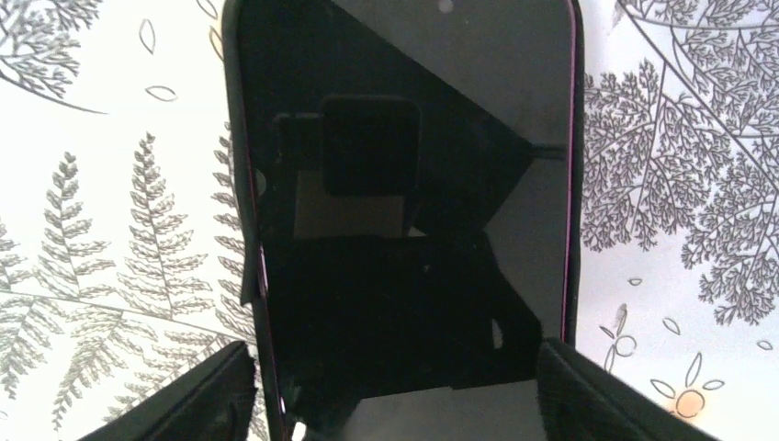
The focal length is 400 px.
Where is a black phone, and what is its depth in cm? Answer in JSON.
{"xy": [404, 100], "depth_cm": 9.2}
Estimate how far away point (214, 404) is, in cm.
6.4
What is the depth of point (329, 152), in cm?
9.3
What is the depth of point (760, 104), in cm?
10.6
